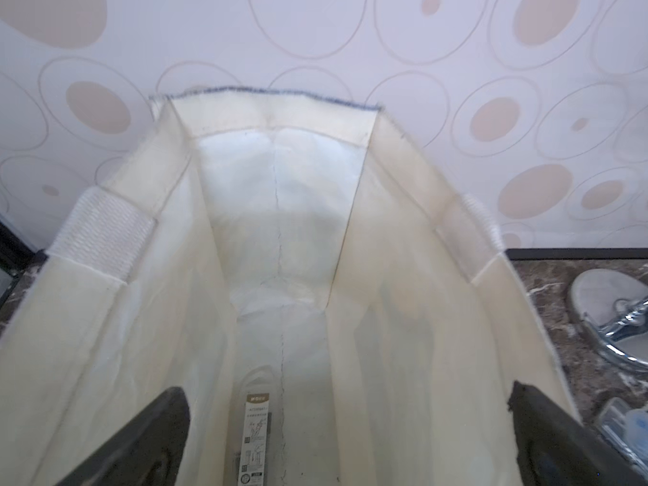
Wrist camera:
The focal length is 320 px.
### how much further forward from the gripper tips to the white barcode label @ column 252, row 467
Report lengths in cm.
Something like 11.8 cm.

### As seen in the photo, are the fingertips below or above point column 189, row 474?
The fingertips appear above point column 189, row 474 in the photo.

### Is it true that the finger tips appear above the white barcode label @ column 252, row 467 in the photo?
Yes.

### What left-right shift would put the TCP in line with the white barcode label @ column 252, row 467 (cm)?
Close to 9.5 cm left.

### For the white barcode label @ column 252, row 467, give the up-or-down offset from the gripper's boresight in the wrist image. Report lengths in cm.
You need 25.6 cm down.

